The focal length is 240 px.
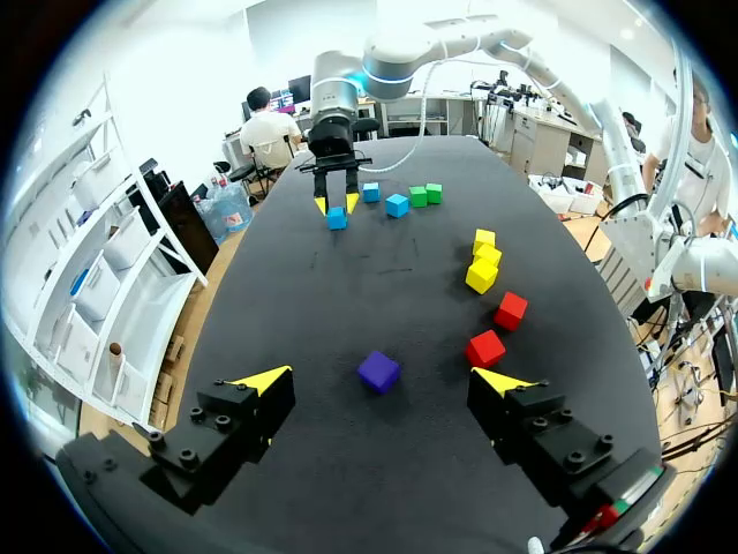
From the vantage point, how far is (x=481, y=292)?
1.002 ft

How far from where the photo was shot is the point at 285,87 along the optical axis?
2089 millimetres

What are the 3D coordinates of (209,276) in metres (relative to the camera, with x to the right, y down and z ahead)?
(-1.329, -0.046, 1.555)

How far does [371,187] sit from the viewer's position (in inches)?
18.59

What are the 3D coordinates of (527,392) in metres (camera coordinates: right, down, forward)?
(0.052, 0.039, 0.068)

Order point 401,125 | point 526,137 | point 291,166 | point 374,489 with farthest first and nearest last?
1. point 401,125
2. point 526,137
3. point 291,166
4. point 374,489

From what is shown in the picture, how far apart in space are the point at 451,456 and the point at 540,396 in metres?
0.178

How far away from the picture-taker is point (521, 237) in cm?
37.8

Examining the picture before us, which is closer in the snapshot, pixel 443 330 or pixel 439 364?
pixel 439 364

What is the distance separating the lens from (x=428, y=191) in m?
0.445

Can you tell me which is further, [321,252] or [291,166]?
[291,166]

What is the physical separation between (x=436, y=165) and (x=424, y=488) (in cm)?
67.3

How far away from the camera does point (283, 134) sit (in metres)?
1.674

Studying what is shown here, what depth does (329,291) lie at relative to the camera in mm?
339

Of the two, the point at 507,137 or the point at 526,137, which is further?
the point at 507,137

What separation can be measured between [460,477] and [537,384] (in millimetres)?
176

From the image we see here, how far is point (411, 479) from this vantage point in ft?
0.569

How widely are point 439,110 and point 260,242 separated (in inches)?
117.60

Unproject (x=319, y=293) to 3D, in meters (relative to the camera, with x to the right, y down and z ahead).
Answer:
(-0.085, 0.016, 0.337)

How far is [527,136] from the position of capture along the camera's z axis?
1.520m

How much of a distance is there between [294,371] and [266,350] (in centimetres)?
5.3

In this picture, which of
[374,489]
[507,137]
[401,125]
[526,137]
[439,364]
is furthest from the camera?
[401,125]

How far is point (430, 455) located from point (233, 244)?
6.972ft
